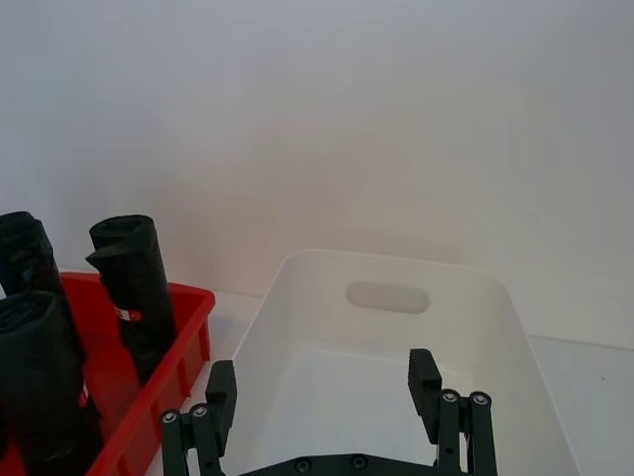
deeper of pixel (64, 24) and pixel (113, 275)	pixel (64, 24)
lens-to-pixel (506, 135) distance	381mm
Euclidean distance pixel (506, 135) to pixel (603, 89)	79mm
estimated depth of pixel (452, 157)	400mm
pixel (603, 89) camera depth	349mm
